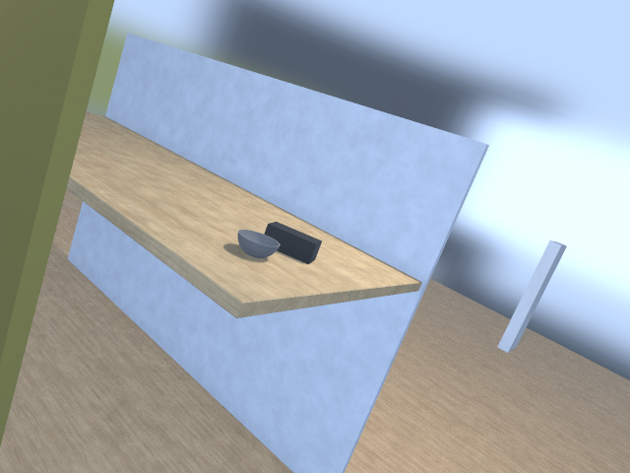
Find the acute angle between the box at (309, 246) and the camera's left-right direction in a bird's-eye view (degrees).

15°.

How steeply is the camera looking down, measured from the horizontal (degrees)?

12°.

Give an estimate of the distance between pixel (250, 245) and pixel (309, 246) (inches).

7 inches.

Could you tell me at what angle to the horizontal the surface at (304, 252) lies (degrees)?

90°.

